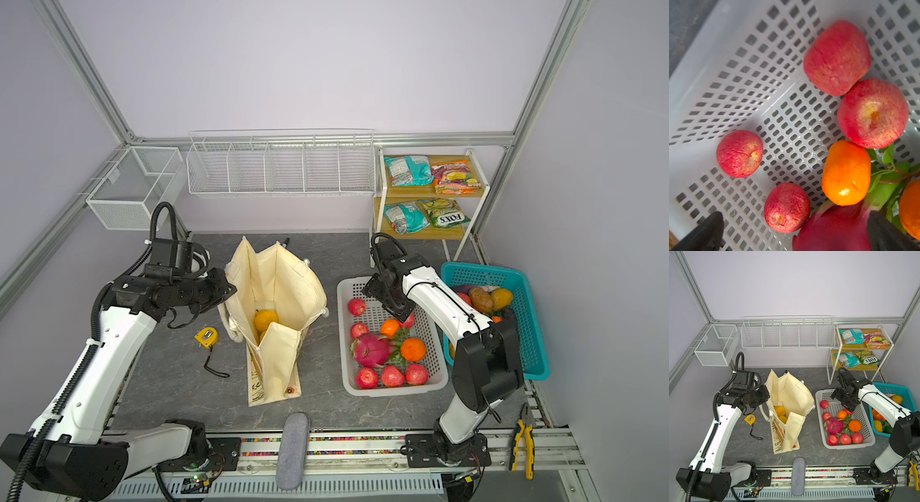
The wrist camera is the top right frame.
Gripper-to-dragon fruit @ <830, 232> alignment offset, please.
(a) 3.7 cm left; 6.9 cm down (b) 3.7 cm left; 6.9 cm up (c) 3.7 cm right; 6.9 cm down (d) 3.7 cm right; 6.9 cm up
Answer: (c)
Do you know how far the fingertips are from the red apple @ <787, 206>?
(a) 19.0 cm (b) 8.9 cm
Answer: (b)
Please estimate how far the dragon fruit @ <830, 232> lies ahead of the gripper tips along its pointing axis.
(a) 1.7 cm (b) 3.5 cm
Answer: (b)
